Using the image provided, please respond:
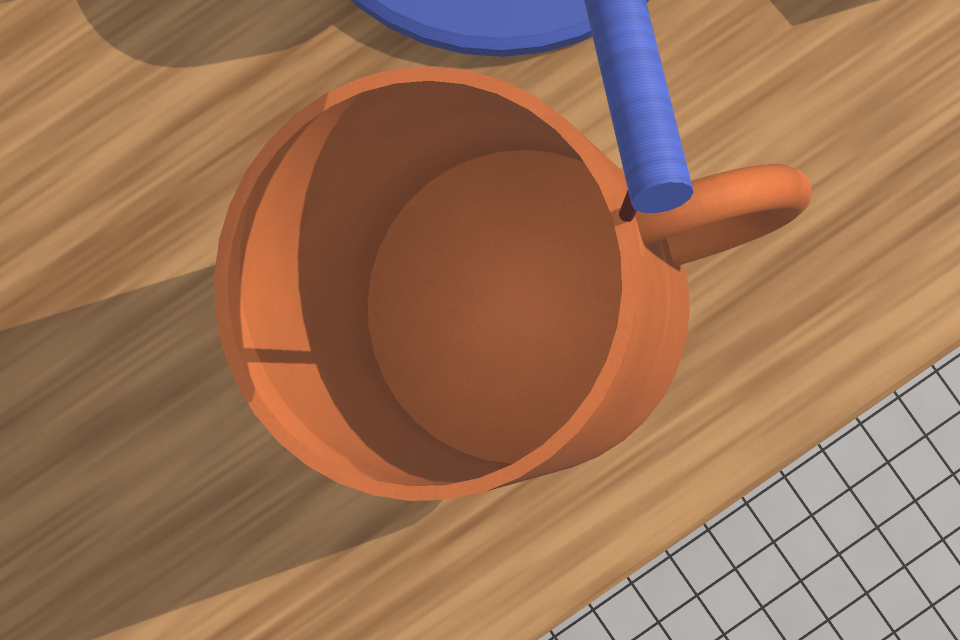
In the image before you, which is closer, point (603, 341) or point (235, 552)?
point (603, 341)

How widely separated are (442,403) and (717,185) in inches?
5.17

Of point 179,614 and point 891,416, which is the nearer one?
point 179,614

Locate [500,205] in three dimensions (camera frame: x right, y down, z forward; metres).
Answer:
(0.005, -0.030, 0.476)

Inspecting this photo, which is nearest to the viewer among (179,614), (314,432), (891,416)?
(314,432)

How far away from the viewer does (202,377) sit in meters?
0.53

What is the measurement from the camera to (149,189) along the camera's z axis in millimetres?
537

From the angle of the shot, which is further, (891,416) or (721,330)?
(891,416)

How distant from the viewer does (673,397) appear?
1.733ft

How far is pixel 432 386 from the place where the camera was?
47.8 cm

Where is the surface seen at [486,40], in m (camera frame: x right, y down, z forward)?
(0.002, -0.082, 0.526)

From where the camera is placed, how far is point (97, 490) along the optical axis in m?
0.53

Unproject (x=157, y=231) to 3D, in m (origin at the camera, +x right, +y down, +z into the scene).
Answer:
(-0.097, -0.027, 0.536)

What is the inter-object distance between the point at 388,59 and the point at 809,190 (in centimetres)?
18.2

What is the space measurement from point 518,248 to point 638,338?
0.353ft

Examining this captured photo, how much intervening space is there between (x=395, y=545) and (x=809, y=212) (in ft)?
0.52

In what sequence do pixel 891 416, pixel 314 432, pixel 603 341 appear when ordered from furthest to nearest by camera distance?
pixel 891 416
pixel 603 341
pixel 314 432

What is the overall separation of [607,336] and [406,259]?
2.29 inches

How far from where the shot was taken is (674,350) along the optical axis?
0.45m

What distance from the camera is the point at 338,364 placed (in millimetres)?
444

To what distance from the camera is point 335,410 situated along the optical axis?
1.370ft

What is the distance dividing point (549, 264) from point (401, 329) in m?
0.04

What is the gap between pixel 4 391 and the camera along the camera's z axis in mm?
532
